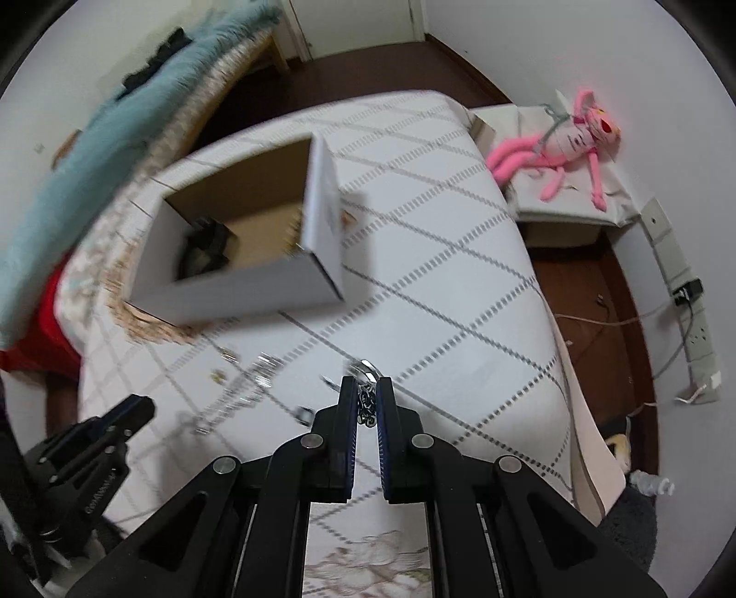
depth of pixel (328, 296)
Maybe 8.0 in.

Which is closer to the camera if you compare pixel (523, 187) and pixel (240, 230)?
Should be pixel (240, 230).

Is pixel (360, 88) nearer the camera than pixel (393, 447), or is it the reverse?
Should be pixel (393, 447).

how far past pixel (200, 164) is pixel (252, 123), depth-wise
Approximately 33.1 in.

Determine the distance from pixel (200, 164) to pixel (393, 447).
Just about 18.2 in.

